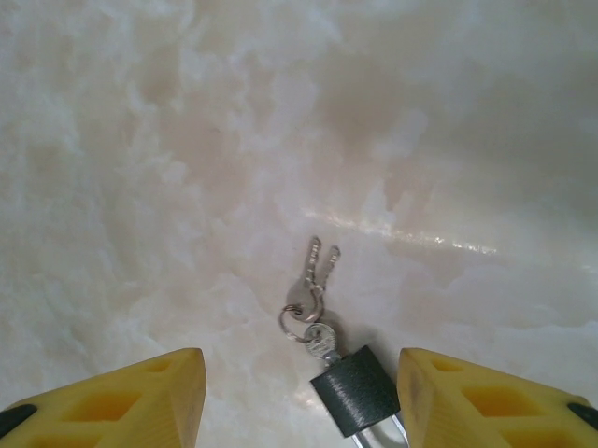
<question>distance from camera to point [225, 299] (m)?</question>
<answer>0.204 meters.</answer>
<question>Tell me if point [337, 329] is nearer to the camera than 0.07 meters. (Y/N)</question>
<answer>N.</answer>
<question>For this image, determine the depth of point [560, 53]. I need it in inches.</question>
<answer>4.8 inches.</answer>
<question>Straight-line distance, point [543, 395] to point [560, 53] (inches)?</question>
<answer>4.5 inches.</answer>
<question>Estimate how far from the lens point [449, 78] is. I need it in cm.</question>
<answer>14.0 centimeters.</answer>
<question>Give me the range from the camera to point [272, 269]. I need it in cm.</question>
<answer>18.7 centimeters.</answer>
